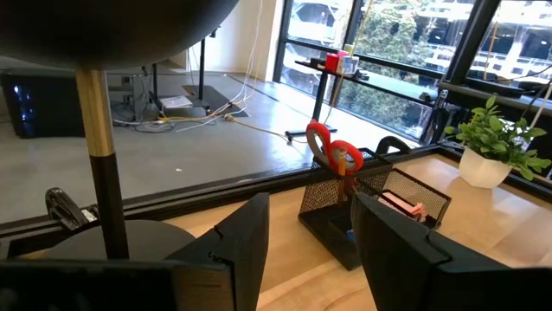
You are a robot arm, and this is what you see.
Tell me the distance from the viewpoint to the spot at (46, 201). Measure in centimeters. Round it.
31 cm, roughly.
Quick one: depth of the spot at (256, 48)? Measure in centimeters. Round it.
The camera is 474 cm from the spot at (256, 48).
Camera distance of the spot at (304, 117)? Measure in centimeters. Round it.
Somewhere near 366 cm.
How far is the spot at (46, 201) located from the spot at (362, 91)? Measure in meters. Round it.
I get 3.75 m.
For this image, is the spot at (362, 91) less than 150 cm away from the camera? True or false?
false
